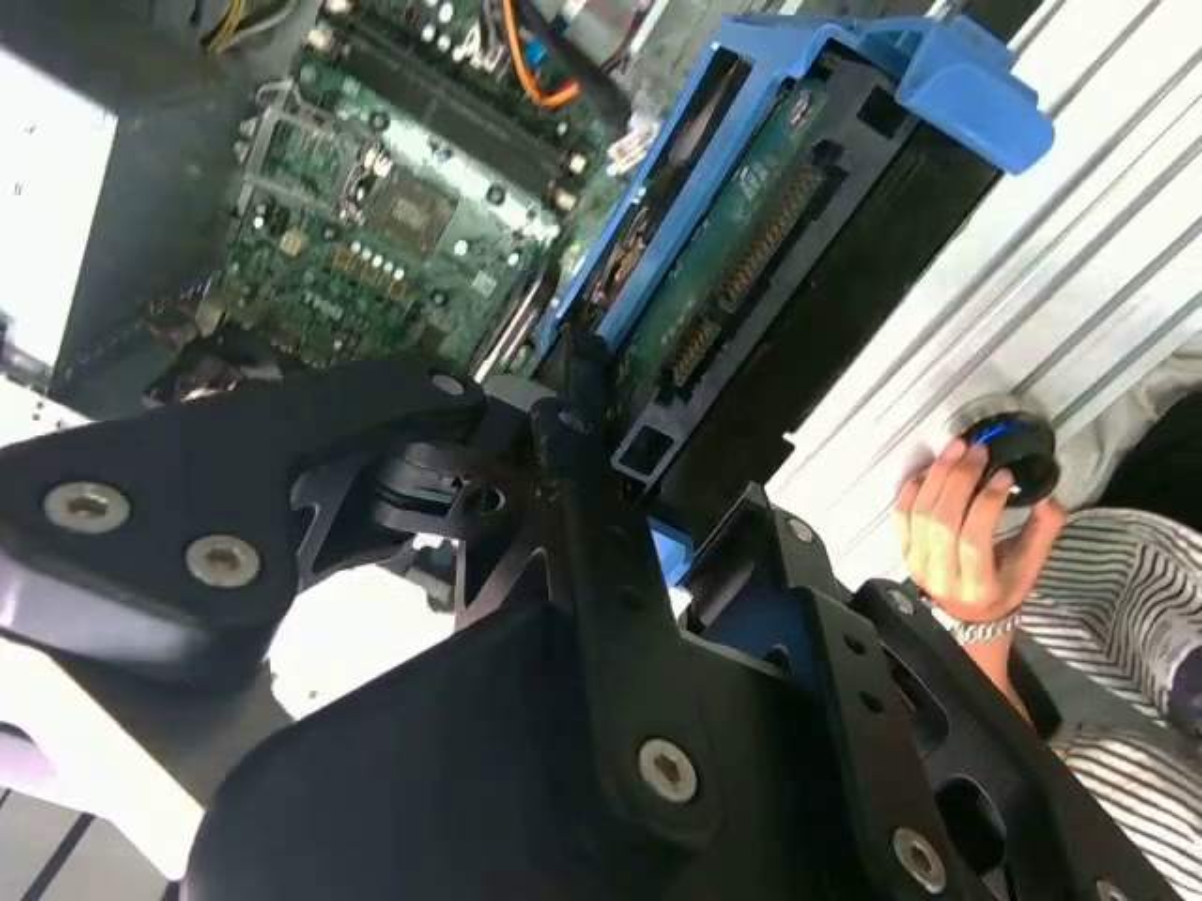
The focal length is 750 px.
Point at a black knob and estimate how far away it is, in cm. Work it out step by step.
Pixel: (1020, 440)
Opposite edges: (999, 413), (1037, 499)
Span in the image = √((1037 − 999)² + (499 − 413)²) = 94 px
Real span ≈ 5.9 cm
Depth = focal length × real span / span in the image = 750 × 5.9 / 94 = 47.1 cm
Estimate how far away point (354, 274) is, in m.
0.461
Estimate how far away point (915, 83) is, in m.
0.092
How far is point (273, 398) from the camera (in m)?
0.089
